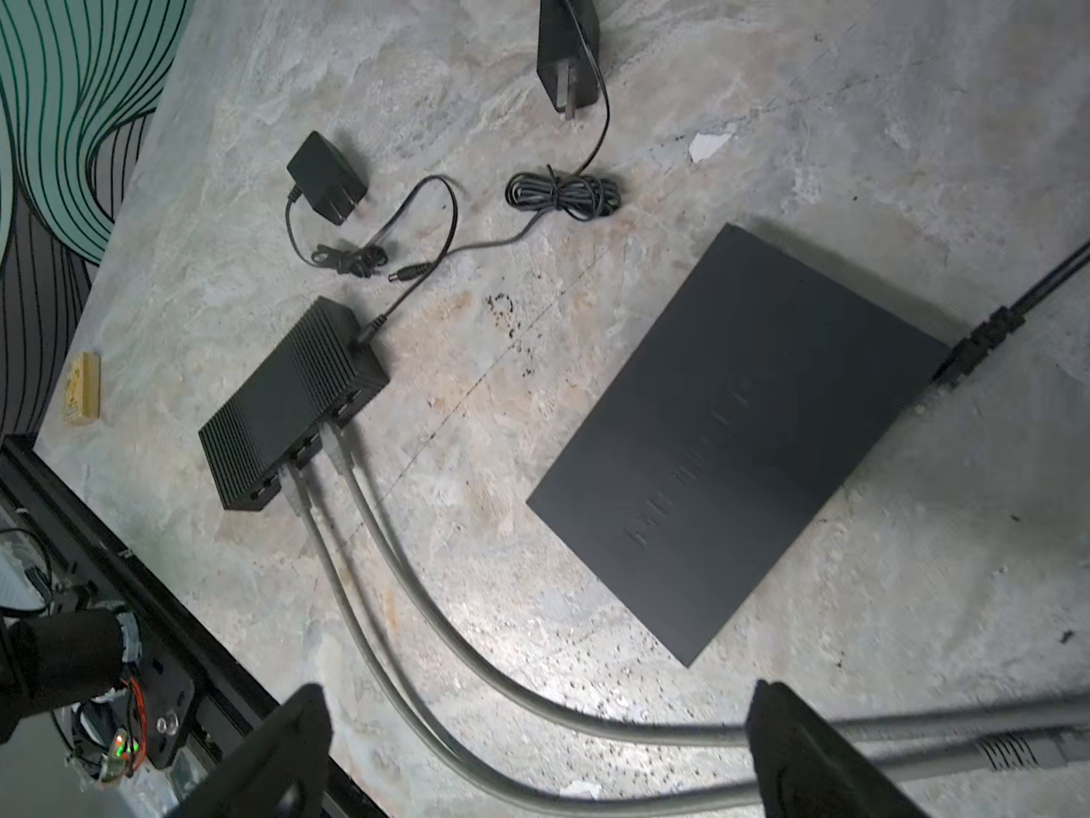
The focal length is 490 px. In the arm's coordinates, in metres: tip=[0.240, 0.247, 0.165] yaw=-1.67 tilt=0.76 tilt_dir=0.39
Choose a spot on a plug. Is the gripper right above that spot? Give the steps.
Plug: at (564, 65)
Going straight down, the gripper lands at: (659, 607)
Gap right in the image ≈ -0.035 m
Gap up in the image ≈ 0.264 m
Image right, in the arm's axes = (cos(yaw), sin(yaw)) = (cos(-1.67), sin(-1.67)) = (-0.099, -0.995)
Image up, in the arm's axes = (-sin(yaw), cos(yaw)) = (0.995, -0.099)
Move = gap right × image right + gap up × image up = -0.035 × (-0.099, -0.995) + 0.264 × (0.995, -0.099) = (0.266, 0.009) m
Target = tip + move = (0.240, 0.247) + (0.266, 0.009) = (0.506, 0.256) m
Distance to move = √(0.266² + 0.009²) = 0.266 m
Lined up (within 0.02 m)? 0.266 ≥ 0.02, so no
